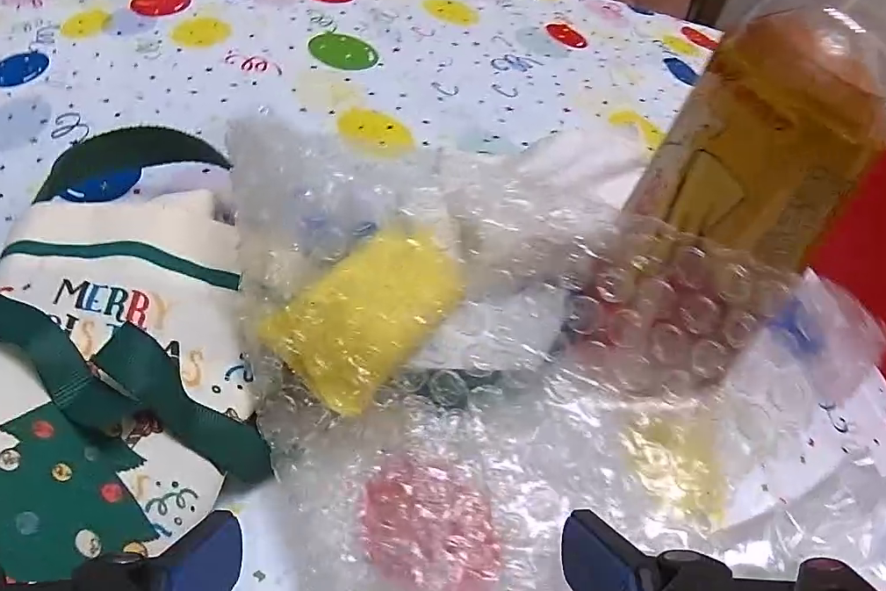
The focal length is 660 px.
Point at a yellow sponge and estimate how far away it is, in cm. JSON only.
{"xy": [362, 314], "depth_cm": 20.8}
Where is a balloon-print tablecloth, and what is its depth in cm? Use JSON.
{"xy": [233, 41], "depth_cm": 35.4}
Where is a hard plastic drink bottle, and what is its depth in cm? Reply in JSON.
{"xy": [760, 174], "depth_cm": 16.2}
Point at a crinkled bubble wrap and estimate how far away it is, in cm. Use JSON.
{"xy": [497, 482], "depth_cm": 20.8}
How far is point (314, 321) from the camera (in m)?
0.197
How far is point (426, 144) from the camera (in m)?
0.319
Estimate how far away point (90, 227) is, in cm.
20.2
